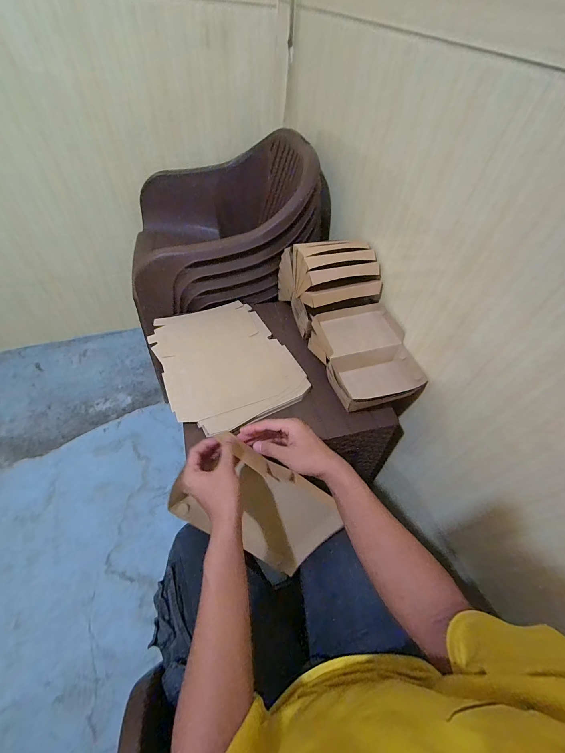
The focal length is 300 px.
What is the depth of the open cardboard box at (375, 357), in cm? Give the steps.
Edges: (339, 309), (388, 402)
Real span ≈ 24.1 cm
Span in pixels = √((388 - 339)² + (402 - 309)²) = 105 px
Distance = focal length × real span / span in pixels = 300 × 24.1 / 105 = 68.9 cm
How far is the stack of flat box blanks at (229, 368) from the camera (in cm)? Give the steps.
Edges: (171, 410), (300, 366)
Real span ≈ 32.5 cm
Span in pixels = √((300 - 171)² + (410 - 366)²) = 136 px
Distance = focal length × real span / span in pixels = 300 × 32.5 / 136 = 71.7 cm
